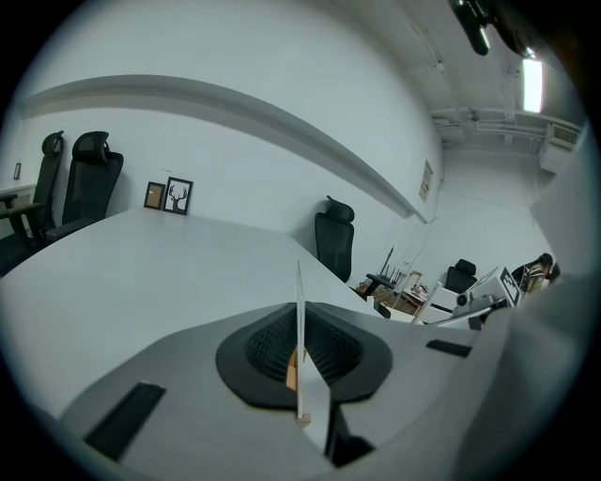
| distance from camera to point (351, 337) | 60 millimetres |
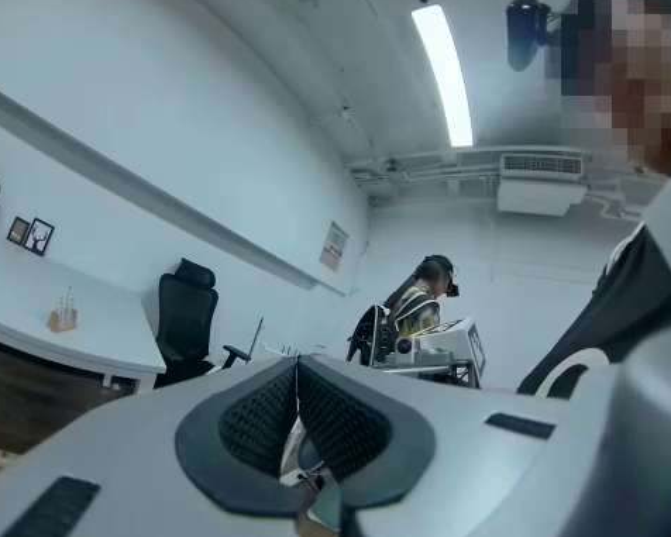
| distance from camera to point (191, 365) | 1208 millimetres |
